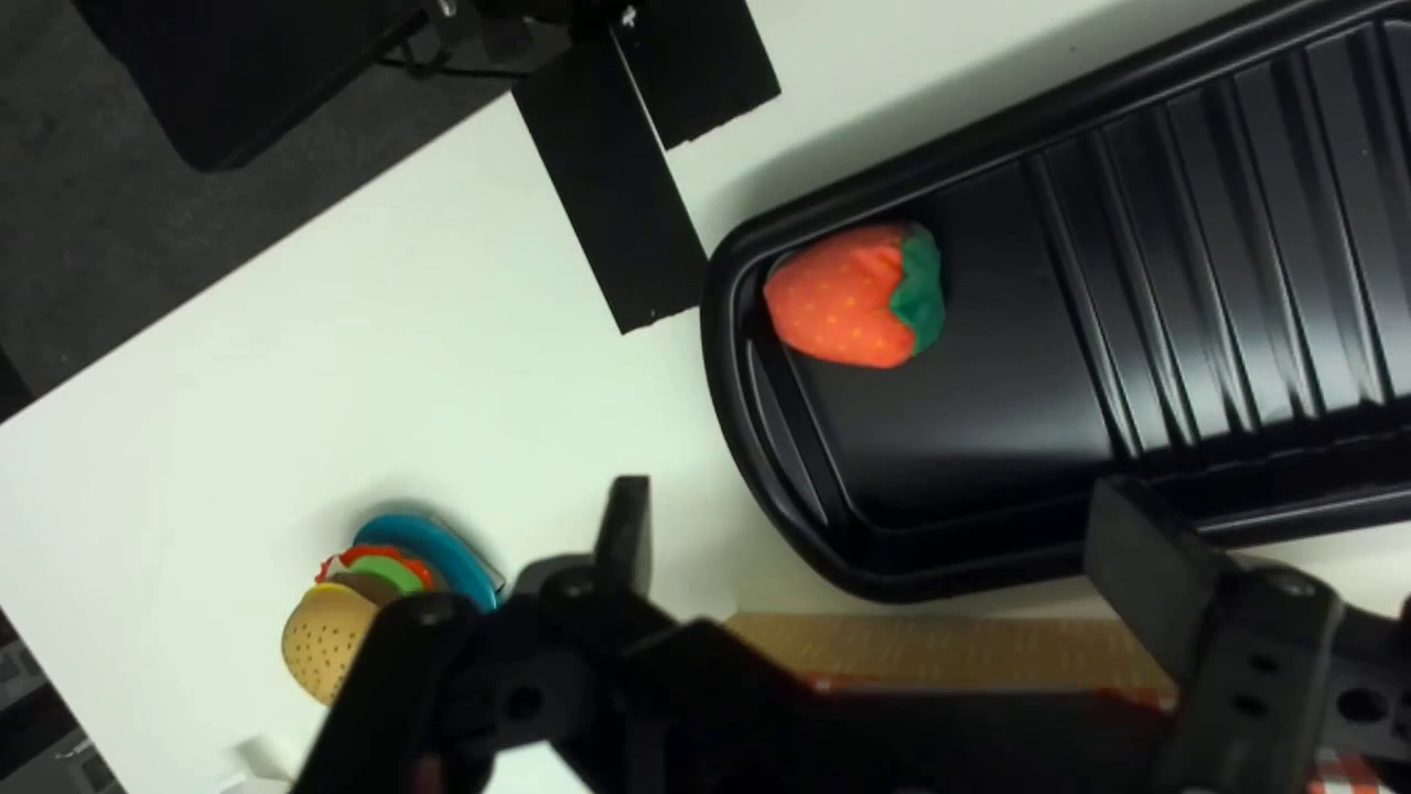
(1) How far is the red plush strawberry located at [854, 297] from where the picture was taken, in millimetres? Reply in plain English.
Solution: From the viewpoint of this photo, the red plush strawberry located at [854, 297] is 247 millimetres away.
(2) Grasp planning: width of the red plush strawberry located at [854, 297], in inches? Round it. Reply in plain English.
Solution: To fit around the red plush strawberry located at [854, 297], the fingers should spread 2 inches.
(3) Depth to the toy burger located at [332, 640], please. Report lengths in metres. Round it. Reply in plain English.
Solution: The estimated depth of the toy burger located at [332, 640] from the camera is 0.38 metres.
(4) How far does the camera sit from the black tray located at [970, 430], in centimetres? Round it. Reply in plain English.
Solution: The black tray located at [970, 430] sits 30 centimetres from the camera.
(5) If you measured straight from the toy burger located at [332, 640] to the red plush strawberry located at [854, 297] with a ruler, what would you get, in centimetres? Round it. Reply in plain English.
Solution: The real-world distance between the toy burger located at [332, 640] and the red plush strawberry located at [854, 297] is approximately 30 centimetres.
